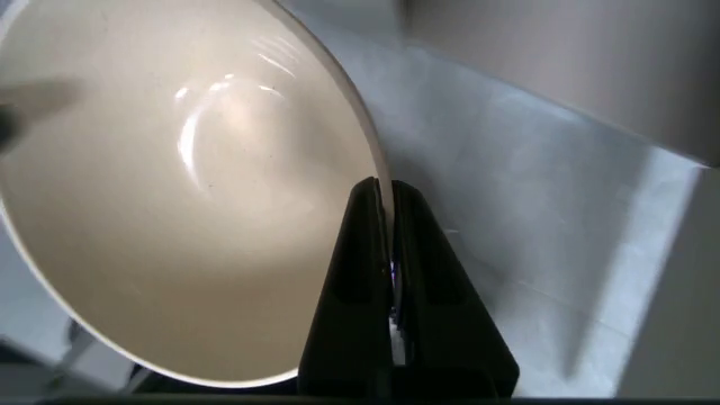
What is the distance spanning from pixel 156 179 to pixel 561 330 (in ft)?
2.034

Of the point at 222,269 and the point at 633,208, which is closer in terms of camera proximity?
the point at 222,269

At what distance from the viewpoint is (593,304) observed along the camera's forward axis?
56.2 centimetres

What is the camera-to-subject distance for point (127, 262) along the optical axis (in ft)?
0.565

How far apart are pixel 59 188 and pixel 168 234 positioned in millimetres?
50

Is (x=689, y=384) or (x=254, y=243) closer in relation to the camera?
(x=254, y=243)

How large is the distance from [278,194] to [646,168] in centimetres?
56.7

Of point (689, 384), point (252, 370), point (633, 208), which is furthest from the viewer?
point (633, 208)

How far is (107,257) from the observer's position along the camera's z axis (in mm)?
170

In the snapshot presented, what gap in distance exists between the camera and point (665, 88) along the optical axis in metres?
0.414

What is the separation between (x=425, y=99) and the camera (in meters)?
0.575

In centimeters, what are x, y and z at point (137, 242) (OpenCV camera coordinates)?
(-10.6, 1.9, 17.5)

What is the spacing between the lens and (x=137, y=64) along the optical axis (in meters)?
0.156

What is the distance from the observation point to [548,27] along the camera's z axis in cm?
43.2

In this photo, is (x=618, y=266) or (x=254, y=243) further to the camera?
(x=618, y=266)

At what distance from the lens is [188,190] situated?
178mm

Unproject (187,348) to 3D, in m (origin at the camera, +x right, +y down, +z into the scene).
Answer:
(-0.075, 0.064, 0.160)

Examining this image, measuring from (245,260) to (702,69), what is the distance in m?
0.518

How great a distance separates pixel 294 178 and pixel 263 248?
38 mm

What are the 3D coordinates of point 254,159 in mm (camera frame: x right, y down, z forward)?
(-48, -20, 168)

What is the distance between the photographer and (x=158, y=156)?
174 mm

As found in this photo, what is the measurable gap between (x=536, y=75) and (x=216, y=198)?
1.370ft

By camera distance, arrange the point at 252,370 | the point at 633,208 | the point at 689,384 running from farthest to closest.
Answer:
1. the point at 633,208
2. the point at 689,384
3. the point at 252,370
